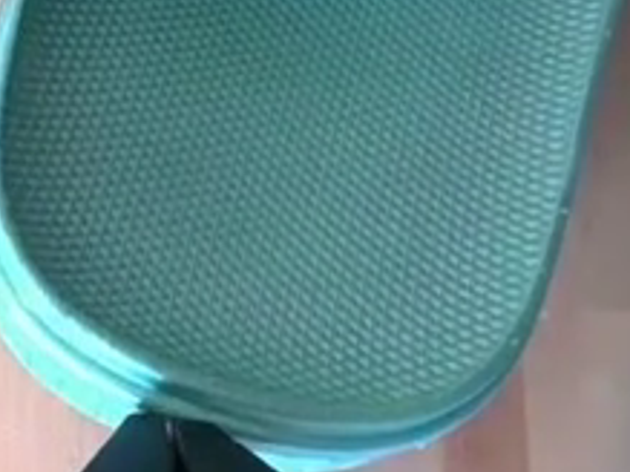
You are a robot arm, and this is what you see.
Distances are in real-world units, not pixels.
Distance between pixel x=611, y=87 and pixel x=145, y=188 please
8.9cm
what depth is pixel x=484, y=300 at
13.1cm
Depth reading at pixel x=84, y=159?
11.7cm
